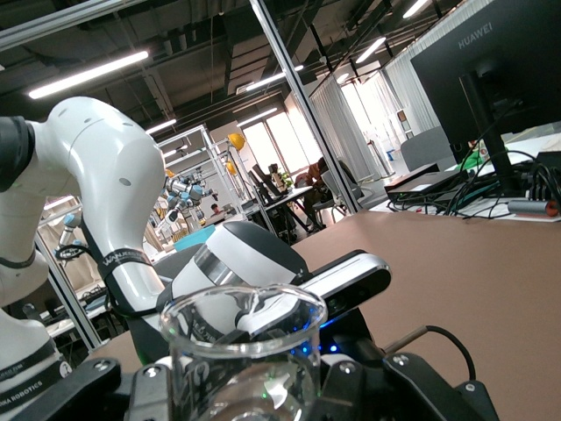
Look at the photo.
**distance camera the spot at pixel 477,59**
Roughly 870 millimetres

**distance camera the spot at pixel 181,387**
Roughly 108 millimetres

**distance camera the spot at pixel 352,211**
Roughly 1454 millimetres

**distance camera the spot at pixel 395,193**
Roughly 1286 millimetres

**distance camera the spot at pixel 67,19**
Roughly 1215 millimetres

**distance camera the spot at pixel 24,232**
Roughly 573 millimetres

